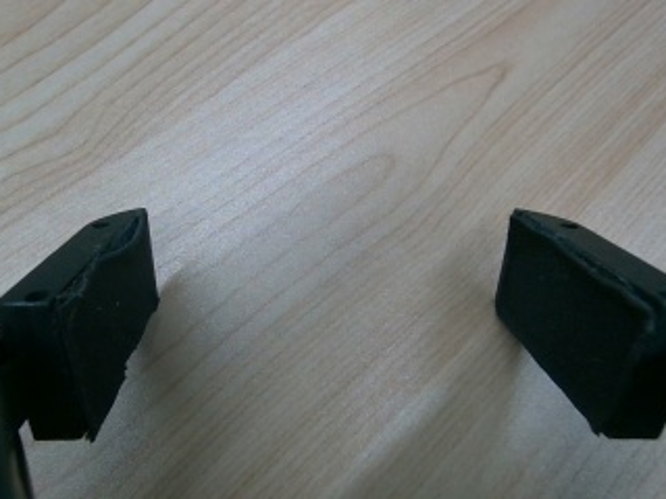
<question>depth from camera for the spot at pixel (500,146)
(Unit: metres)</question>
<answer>0.124 m</answer>
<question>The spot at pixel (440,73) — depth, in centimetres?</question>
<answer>13.2 cm</answer>
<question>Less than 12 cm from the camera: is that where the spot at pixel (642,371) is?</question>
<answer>yes</answer>
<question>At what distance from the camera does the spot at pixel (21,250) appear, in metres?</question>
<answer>0.100 m</answer>
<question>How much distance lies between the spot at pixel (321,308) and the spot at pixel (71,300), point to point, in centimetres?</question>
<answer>5.4 cm</answer>
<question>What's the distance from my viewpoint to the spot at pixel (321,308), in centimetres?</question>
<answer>10.2 cm</answer>
